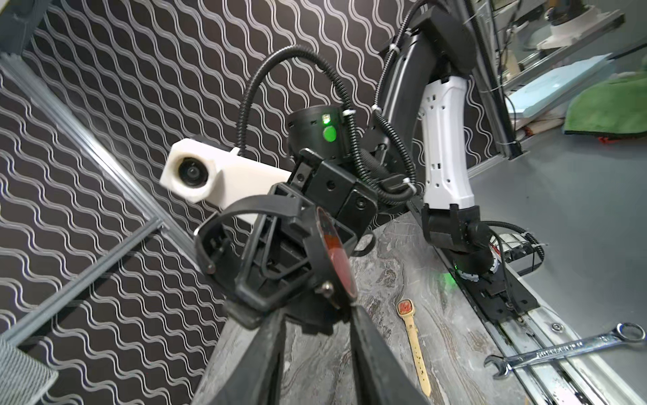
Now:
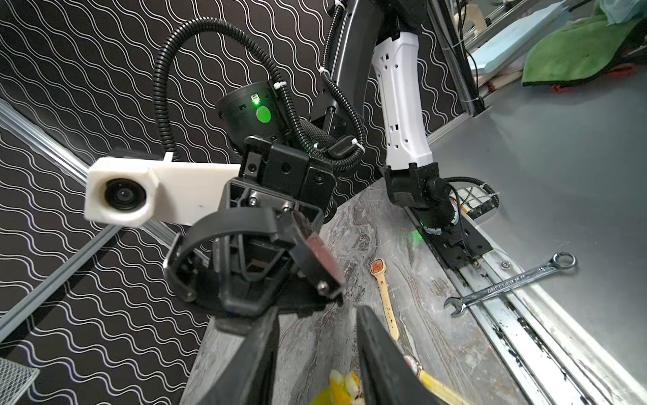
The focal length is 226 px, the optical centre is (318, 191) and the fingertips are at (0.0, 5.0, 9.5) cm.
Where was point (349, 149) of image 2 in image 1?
[401, 187]
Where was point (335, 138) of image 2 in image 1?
[388, 173]
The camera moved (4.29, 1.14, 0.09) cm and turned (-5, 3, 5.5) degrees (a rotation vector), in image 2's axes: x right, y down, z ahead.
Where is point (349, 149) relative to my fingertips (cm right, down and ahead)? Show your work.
In image 1: (401, 187)
Lens distortion: small
Without the rotation = (401, 187) rotated by (5, -3, -5.5) degrees = (387, 160)
Shift in x = 387 - 349 = 38 px
Pixels from centre = 387 - 318 = 69 px
Depth = (focal length · move right - pixels from centre · move ahead) / shift = (226 · 4.29 - 69 · 0.09) / 38 = (969.54 - 6.21) / 38 = 963.33 / 38 = 25.4 cm
Right of the camera ≈ 3.5 cm
Down from the camera ≈ -4.4 cm
Offset = (right, down, depth) - fingertips = (3.5, -4.4, 25.4) - (0.0, 5.0, 9.5) = (3.5, -9.4, 15.9) cm
Between the fingers? no
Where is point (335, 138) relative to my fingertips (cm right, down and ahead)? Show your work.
In image 1: (388, 173)
Lens distortion: small
Without the rotation = (388, 173) rotated by (5, -3, -5.5) degrees = (373, 147)
Shift in x = 373 - 335 = 38 px
Pixels from centre = 373 - 318 = 55 px
Depth = (focal length · move right - pixels from centre · move ahead) / shift = (226 · 4.29 - 55 · 0.09) / 38 = (969.54 - 4.95) / 38 = 964.59 / 38 = 25.4 cm
Right of the camera ≈ 1.8 cm
Down from the camera ≈ -5.5 cm
Offset = (right, down, depth) - fingertips = (1.8, -5.5, 25.4) - (0.0, 5.0, 9.5) = (1.8, -10.5, 15.9) cm
Between the fingers? no
